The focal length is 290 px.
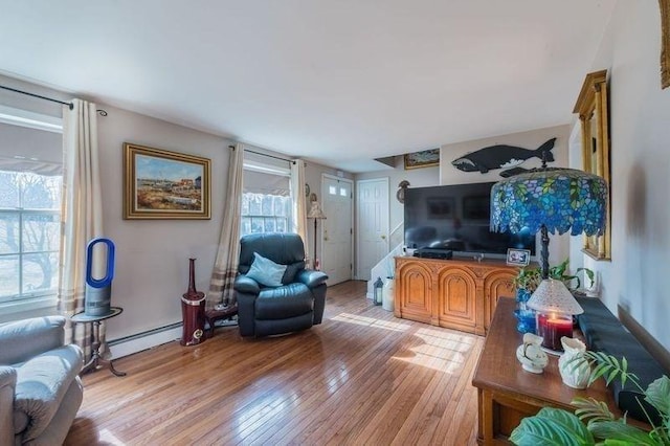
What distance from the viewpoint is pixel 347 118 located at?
117 inches

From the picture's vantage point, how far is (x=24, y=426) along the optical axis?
129 cm

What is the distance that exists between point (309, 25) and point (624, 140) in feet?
5.31

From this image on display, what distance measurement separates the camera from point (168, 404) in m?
1.99

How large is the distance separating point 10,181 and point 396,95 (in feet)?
10.1

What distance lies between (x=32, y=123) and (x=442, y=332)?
13.8 feet

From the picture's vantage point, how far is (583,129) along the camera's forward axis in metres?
1.94

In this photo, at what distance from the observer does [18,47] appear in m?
1.82

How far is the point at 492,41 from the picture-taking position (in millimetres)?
1752

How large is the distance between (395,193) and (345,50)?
3.79 meters

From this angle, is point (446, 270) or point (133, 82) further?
point (446, 270)

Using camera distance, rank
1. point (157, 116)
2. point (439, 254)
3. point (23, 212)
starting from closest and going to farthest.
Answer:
point (23, 212) → point (157, 116) → point (439, 254)

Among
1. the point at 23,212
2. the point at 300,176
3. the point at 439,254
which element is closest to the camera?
the point at 23,212

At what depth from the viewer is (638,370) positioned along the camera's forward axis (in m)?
0.82

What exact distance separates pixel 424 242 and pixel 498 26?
2.58 meters

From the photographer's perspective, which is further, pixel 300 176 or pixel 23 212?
pixel 300 176

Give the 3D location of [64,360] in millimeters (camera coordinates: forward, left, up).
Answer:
(1640, 1508, -767)

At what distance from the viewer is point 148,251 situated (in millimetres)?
2936

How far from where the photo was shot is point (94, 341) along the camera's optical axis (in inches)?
96.3

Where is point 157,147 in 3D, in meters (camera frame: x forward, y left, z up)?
(3.01, 1.81, 0.78)

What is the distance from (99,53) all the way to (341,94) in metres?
1.65

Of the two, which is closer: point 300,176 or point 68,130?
point 68,130

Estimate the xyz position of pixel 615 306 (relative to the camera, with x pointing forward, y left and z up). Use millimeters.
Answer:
(1414, -1346, -400)
